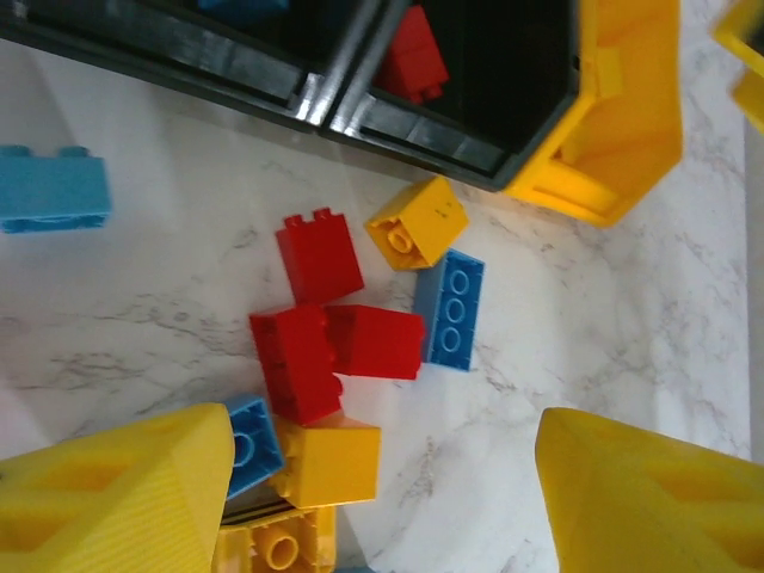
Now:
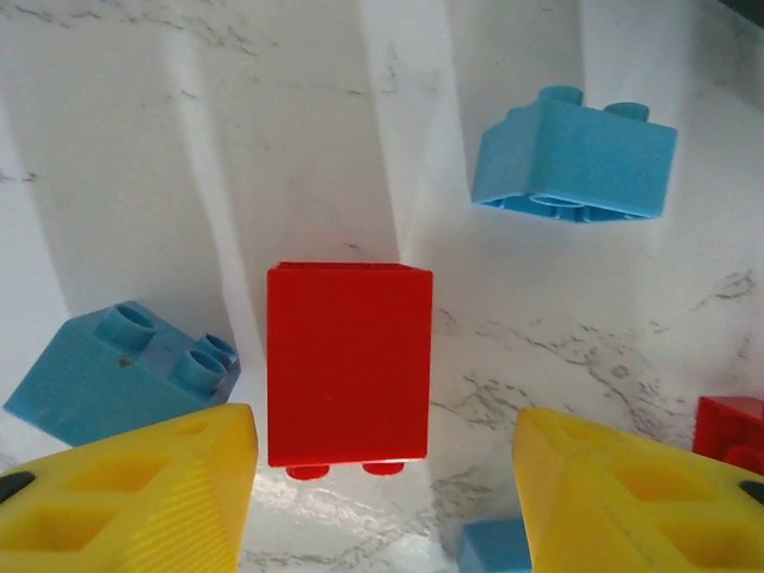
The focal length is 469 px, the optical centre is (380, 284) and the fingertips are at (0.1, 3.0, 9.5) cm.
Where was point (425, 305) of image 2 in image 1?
out of view
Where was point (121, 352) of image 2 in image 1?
out of view
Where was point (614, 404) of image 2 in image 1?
[185, 339]
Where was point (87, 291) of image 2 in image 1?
out of view
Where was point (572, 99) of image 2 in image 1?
[18, 153]
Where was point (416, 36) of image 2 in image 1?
out of view
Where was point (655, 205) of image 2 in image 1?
[106, 207]
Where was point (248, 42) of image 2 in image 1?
out of view
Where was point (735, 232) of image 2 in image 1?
[231, 204]
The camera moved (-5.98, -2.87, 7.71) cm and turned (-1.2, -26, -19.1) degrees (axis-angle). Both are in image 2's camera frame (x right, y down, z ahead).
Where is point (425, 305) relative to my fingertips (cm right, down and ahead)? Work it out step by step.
In image 1: out of view, so can't triangulate
Estimated depth ≈ 9.2 cm
Right of the camera = (x - centre x) * depth / focal length = (425 - 380) * 9.2 / 469 = 0.9 cm
Down from the camera = (y - centre y) * depth / focal length = (305 - 284) * 9.2 / 469 = 0.4 cm
From the fingertips = (right, down, depth) - fingertips = (0.9, 0.4, 9.2) - (0.1, 3.0, 9.5) = (0.8, -2.6, -0.3) cm
Between the fingers? no
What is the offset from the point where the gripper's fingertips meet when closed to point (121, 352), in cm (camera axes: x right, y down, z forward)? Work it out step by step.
In image 1: out of view, so can't triangulate
Estimated depth ≈ 8.3 cm
Right of the camera = (x - centre x) * depth / focal length = (121 - 380) * 8.3 / 469 = -4.6 cm
Down from the camera = (y - centre y) * depth / focal length = (352 - 284) * 8.3 / 469 = 1.2 cm
From the fingertips = (right, down, depth) - fingertips = (-4.6, 1.2, 8.3) - (0.1, 3.0, 9.5) = (-4.7, -1.8, -1.2) cm
Between the fingers? no
